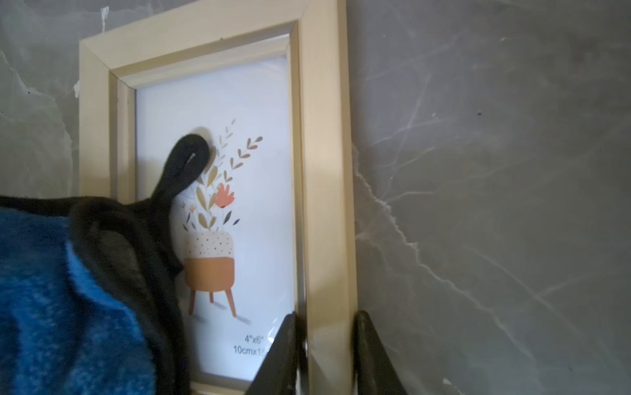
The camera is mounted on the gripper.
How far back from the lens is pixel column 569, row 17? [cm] 8.0 centimeters
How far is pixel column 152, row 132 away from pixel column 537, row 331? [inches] 7.9 inches
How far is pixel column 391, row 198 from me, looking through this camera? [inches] 3.7 inches
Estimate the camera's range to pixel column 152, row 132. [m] 0.130 meters
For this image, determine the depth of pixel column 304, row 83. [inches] 3.8 inches
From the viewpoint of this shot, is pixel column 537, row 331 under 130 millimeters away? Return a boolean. true
